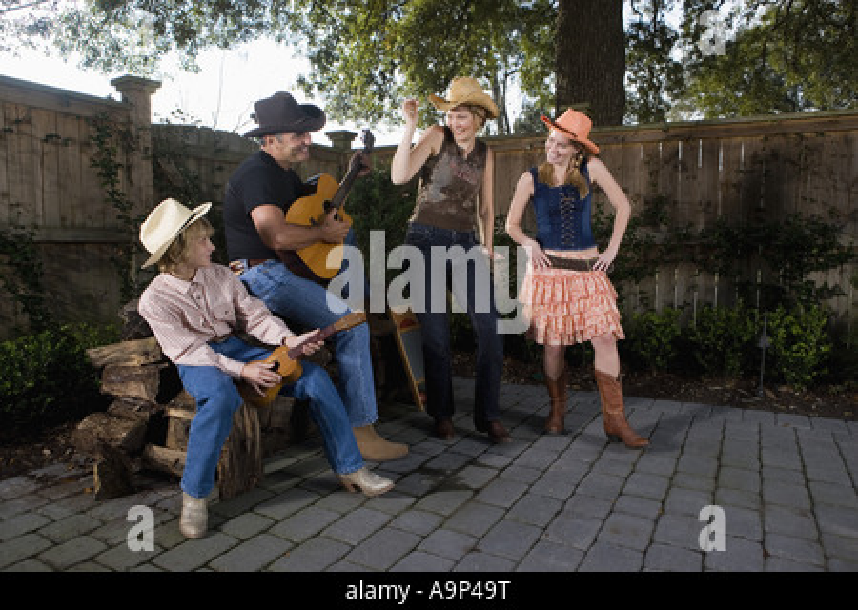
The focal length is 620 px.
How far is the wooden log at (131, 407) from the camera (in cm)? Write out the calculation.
Edges: (108, 405), (163, 414)
Actual size ~ 29.6 cm
Size in pixels = sqrt((163 - 108)**2 + (414 - 405)**2) = 56 px
Distance = focal length * actual size / size in pixels = 620 * 29.6 / 56 = 327.7 cm
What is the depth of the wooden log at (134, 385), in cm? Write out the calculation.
Edges: (100, 382), (161, 382)
Actual size ~ 32.8 cm
Size in pixels = 161 - 100 = 61 px
Distance = focal length * actual size / size in pixels = 620 * 32.8 / 61 = 333.4 cm
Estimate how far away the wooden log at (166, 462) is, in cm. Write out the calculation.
Edges: (142, 455), (184, 464)
Actual size ~ 22.3 cm
Size in pixels = sqrt((184 - 142)**2 + (464 - 455)**2) = 43 px
Distance = focal length * actual size / size in pixels = 620 * 22.3 / 43 = 321.5 cm
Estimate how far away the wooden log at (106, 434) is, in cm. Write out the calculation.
Edges: (71, 434), (145, 434)
Actual size ~ 39.0 cm
Size in pixels = 145 - 71 = 74 px
Distance = focal length * actual size / size in pixels = 620 * 39.0 / 74 = 326.8 cm
